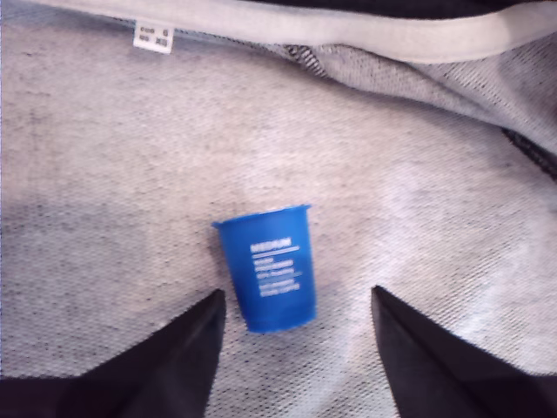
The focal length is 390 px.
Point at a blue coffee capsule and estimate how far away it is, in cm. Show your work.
Position in the image: (267, 269)
Edge pixels: (261, 213), (282, 329)
Apparent span = √((282 - 261)² + (329 - 213)²) = 118 px
Real span ≈ 3.7 cm
Depth = focal length × real span / apparent span = 390 × 3.7 / 118 = 12.2 cm
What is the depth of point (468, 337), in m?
0.153
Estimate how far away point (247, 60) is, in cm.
15.9
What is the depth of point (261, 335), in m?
0.138
